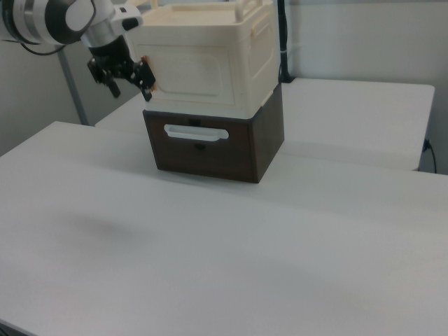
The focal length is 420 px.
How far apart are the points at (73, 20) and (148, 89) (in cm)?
26.3
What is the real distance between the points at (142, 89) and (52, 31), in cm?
26.3
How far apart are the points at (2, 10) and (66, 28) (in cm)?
12.1
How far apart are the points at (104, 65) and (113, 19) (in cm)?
10.3
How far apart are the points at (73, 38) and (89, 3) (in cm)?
7.1
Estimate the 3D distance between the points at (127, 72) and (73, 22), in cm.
20.6
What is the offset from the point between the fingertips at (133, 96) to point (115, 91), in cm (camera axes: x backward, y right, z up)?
-0.4, -4.2, 1.4
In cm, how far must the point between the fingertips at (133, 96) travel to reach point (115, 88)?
4.7
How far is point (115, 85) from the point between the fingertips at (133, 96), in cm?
5.1
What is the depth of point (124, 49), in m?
0.89
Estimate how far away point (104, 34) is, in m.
0.83
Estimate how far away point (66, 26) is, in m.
0.72
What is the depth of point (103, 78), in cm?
98.7
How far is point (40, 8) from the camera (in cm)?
70.3
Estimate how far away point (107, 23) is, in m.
0.82
